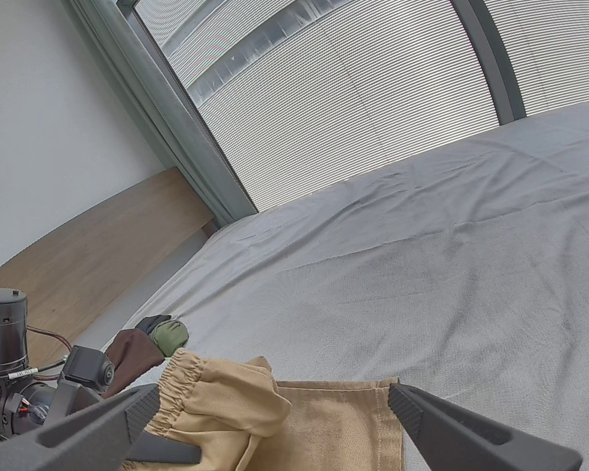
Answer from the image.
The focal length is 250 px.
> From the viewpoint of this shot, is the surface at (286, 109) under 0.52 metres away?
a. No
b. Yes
a
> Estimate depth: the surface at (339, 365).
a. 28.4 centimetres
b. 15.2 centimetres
a
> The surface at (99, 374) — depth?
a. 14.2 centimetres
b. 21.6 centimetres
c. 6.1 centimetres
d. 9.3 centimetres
a
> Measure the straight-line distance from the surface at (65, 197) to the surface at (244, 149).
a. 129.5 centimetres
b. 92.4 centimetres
b
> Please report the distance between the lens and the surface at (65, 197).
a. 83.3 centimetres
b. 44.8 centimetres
a
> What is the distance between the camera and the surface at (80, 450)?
3.2 centimetres
